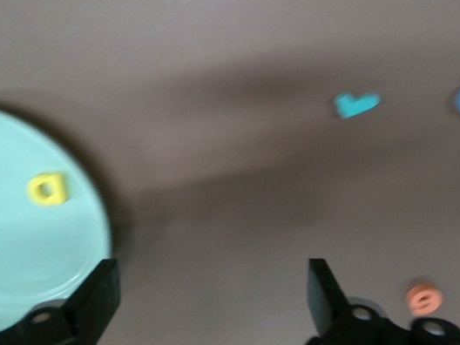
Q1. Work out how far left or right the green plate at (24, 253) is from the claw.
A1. 159 millimetres to the left

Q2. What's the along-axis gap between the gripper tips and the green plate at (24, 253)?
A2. 102 millimetres

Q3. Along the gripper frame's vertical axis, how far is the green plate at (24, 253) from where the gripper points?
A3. 38 millimetres down

